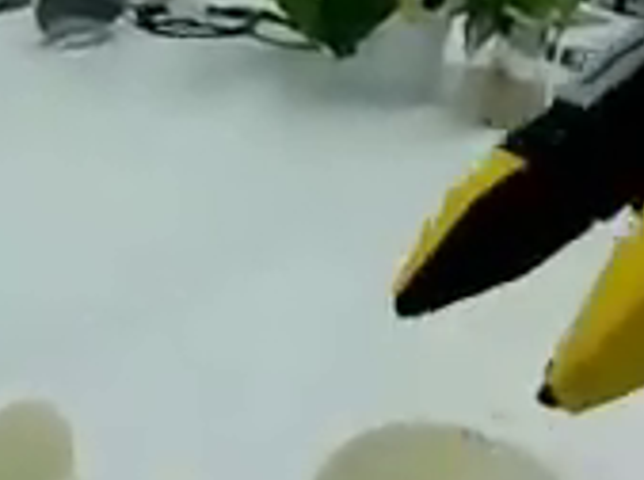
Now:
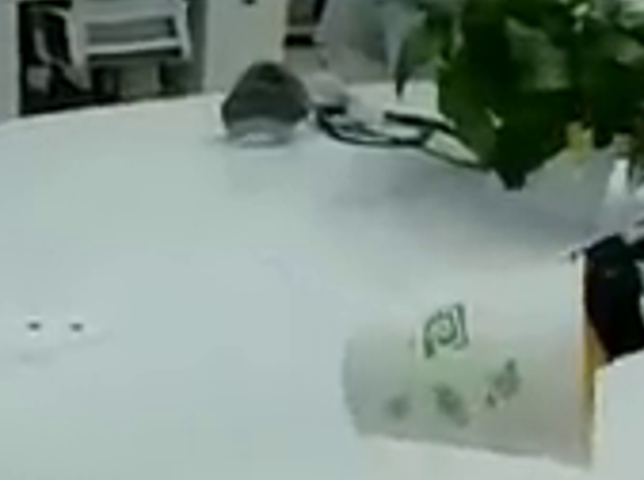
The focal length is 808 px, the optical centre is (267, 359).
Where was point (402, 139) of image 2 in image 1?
[227, 28]
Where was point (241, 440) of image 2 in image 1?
[68, 317]
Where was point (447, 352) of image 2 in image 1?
moved
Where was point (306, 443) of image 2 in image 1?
[139, 314]
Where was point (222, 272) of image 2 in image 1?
[43, 163]
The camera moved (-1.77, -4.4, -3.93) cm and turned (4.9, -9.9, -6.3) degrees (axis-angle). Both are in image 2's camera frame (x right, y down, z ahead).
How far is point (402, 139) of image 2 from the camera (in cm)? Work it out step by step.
Match in image 1: (227, 28)
Lens distortion: too large to triangulate
Estimated depth ≈ 112.0 cm
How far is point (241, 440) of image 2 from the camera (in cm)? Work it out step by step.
Match in image 1: (68, 317)
Lens distortion: small
Corrected for the turn = (68, 317) rotated by (-4.9, 9.9, 6.3) degrees = (213, 373)
Disparity in y = 373 - 440 = -67 px
Pixels from centre = 373 - 359 = 14 px
Depth = (focal length × move down - pixels from centre × move ahead) / disparity = (808 × (-4.4) - 14 × (-3.93)) / (-67) = (-3555.2 - (-55.02)) / (-67) = -3500.18 / (-67) = 52.2 cm
